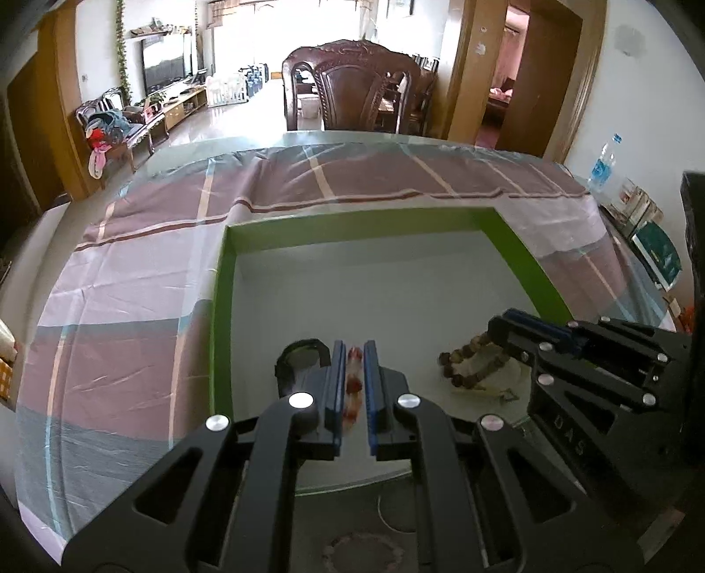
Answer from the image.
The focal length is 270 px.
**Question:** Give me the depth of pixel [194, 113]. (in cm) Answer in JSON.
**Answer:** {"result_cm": 319.0}

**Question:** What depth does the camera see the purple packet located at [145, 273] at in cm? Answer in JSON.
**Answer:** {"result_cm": null}

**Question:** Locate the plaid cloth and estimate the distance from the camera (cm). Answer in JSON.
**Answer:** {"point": [146, 282], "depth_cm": 25.0}

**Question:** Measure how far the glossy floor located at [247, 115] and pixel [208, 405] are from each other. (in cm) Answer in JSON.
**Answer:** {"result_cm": 381.2}

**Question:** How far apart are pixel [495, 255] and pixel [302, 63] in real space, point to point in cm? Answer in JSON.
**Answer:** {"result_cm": 80.9}

